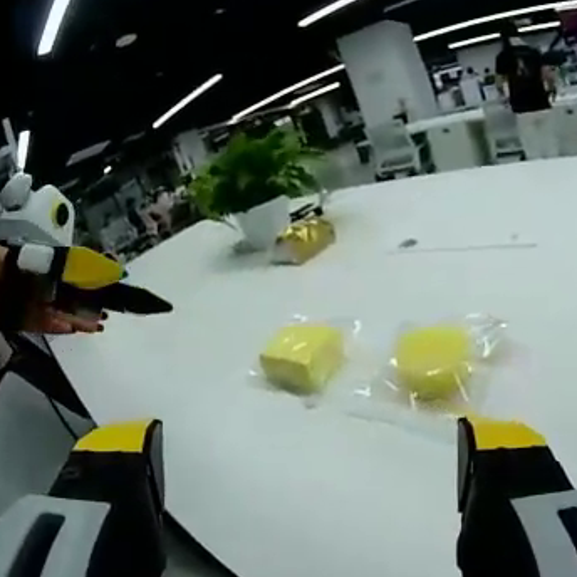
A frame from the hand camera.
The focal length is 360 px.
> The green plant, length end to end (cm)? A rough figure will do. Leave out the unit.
37
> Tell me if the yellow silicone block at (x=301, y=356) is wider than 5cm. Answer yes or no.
yes
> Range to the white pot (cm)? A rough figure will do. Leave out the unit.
95
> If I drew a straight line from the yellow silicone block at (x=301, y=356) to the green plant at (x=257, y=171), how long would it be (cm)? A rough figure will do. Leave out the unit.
63
